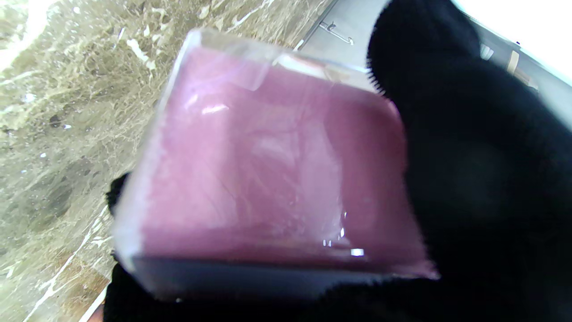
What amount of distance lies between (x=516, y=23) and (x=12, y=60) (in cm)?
131.1

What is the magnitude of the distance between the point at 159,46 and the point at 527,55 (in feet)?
4.04

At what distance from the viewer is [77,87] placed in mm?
154

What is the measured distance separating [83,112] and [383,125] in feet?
0.63

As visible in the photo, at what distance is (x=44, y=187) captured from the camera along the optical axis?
0.18 metres

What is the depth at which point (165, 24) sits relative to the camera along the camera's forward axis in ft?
0.62

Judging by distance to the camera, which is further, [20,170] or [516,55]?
[516,55]

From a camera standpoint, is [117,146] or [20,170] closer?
[20,170]

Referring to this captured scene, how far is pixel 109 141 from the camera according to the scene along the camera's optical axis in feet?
0.69

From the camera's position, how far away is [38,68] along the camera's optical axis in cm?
12.6

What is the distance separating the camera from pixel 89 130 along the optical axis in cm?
18.4

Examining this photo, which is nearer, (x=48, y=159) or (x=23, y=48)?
(x=23, y=48)

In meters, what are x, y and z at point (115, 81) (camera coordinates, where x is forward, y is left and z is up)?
(0.178, 0.119, 0.058)

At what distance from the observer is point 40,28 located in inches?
4.57

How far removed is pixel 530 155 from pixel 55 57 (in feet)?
0.65

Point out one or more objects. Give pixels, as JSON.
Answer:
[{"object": "bottle", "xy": [268, 170]}]

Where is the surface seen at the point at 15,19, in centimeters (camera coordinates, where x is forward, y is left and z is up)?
(10.5, 11.7, 6.3)

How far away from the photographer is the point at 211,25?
0.803 ft
